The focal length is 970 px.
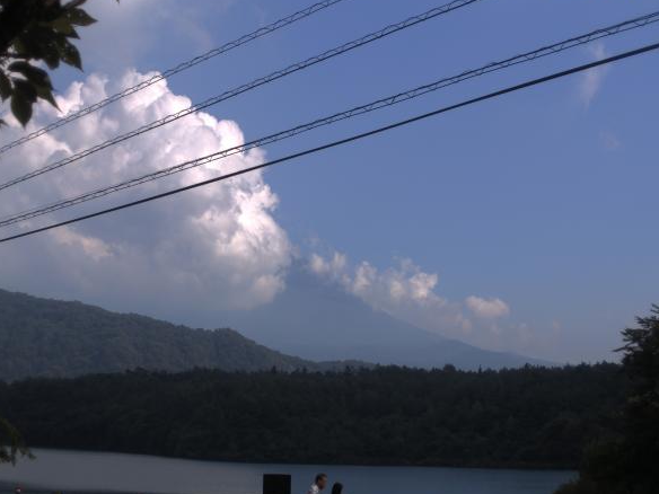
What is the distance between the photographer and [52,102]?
480 centimetres

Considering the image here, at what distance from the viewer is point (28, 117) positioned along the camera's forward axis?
15.5 ft

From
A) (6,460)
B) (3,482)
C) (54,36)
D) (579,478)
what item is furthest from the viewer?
(3,482)

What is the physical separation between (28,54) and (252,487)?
5734cm

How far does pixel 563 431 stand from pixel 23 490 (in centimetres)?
4039

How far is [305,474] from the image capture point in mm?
75946

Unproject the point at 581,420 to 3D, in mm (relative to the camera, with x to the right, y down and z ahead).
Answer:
(18568, 12756, 71730)

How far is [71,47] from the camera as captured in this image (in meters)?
4.90

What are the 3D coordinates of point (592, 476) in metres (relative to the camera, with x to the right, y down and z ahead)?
(9.35, 8.15, 34.57)

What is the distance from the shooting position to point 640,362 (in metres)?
33.0

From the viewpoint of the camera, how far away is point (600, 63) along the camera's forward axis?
11.0 m

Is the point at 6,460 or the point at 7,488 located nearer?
the point at 6,460

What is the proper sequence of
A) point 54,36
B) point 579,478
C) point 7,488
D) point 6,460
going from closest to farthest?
point 54,36 → point 6,460 → point 579,478 → point 7,488

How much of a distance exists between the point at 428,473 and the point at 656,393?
46.1 meters

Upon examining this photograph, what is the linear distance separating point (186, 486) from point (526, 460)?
31.0m

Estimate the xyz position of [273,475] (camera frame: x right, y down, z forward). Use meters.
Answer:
(-0.92, 3.75, 15.92)

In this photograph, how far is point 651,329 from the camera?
32791mm

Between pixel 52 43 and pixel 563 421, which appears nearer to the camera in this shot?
pixel 52 43

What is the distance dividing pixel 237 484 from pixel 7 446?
145 ft

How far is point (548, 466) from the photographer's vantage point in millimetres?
76486

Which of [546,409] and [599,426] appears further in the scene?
[546,409]

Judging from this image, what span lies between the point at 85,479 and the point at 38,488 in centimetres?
1125

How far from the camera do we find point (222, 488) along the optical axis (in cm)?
5777
